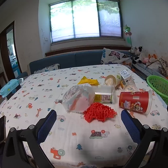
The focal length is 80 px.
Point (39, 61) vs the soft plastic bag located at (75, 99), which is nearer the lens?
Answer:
The soft plastic bag located at (75, 99)
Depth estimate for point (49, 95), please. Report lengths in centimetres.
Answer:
Around 39.0 cm
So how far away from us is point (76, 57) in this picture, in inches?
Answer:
Around 54.8 in
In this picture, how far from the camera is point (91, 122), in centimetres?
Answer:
Around 23.0 cm
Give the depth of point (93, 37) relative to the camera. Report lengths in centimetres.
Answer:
Around 183.0 cm
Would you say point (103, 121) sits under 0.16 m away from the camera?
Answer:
No
